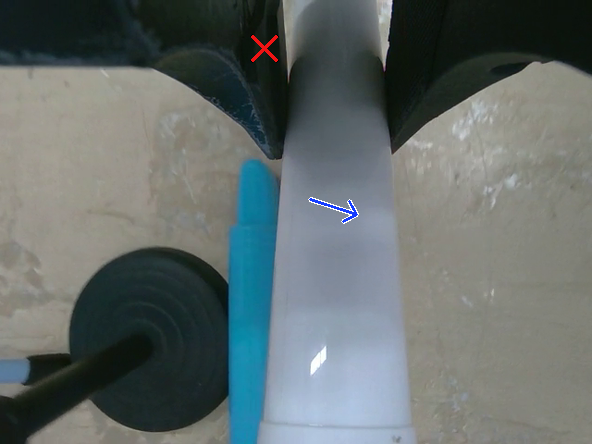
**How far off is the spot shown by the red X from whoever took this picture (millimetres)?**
88mm

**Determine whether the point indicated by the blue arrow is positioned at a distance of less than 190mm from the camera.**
yes

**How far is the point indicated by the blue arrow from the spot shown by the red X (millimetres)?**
43mm

